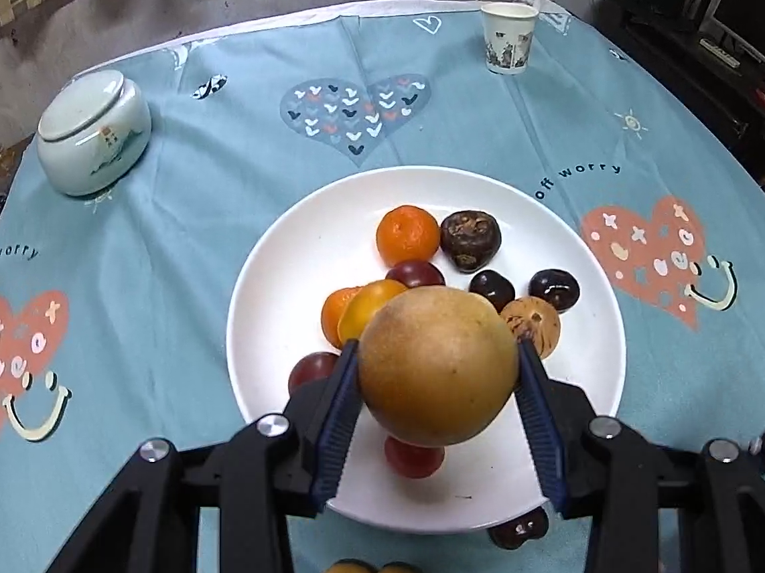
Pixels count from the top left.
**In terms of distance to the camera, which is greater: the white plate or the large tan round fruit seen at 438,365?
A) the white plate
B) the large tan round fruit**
A) the white plate

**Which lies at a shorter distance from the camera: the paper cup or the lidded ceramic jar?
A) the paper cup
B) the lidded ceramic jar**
B) the lidded ceramic jar

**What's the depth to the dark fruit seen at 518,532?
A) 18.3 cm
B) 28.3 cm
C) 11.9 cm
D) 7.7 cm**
A) 18.3 cm

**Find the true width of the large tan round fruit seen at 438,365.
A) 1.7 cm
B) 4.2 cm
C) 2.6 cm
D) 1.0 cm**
B) 4.2 cm

